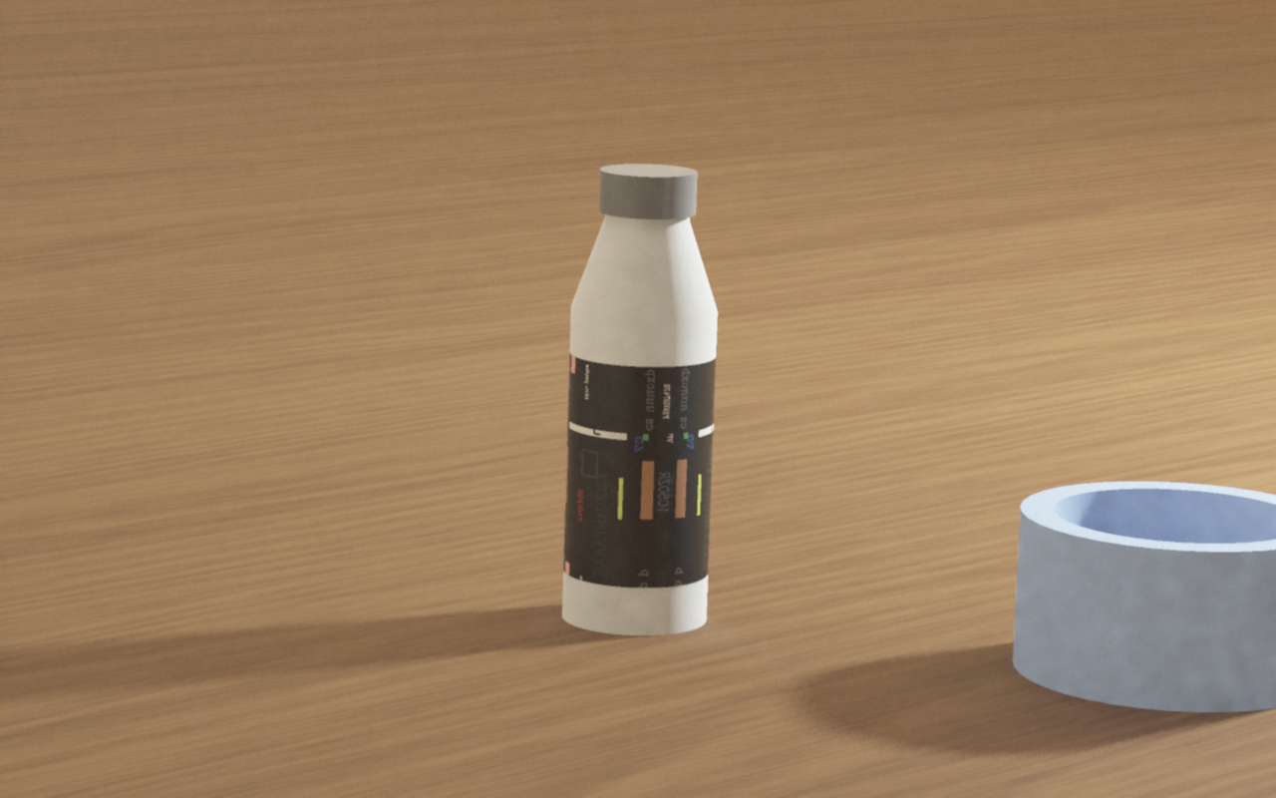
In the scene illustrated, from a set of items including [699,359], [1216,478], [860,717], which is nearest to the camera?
[860,717]

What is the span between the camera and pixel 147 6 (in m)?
3.223

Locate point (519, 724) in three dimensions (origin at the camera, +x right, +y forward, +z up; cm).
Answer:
(-3.3, 107.6, -9.2)

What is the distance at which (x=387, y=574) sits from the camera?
49.13 inches

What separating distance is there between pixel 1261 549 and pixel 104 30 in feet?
6.629

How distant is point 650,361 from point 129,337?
0.549 meters

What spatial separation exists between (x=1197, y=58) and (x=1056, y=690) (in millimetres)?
1998

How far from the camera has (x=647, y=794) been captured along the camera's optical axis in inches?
39.87

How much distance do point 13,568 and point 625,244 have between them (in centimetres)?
23.6

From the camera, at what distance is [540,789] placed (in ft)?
3.327

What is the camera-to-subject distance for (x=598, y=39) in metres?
3.065

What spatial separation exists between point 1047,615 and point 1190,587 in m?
0.048

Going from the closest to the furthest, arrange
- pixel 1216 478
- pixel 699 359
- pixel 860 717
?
pixel 860 717 → pixel 699 359 → pixel 1216 478

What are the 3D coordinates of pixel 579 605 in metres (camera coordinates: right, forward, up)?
(-0.018, 1.185, -0.064)

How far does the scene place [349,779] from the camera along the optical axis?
1.018 m

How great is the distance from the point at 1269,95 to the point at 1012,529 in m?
1.525

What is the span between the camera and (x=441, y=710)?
1087 millimetres

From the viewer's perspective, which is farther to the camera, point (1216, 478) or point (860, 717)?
point (1216, 478)

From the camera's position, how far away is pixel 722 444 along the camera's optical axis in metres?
1.475

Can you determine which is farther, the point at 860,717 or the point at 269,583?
the point at 269,583

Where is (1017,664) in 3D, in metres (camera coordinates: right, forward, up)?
(0.114, 1.152, -0.080)

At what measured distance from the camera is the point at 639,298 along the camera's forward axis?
1161mm
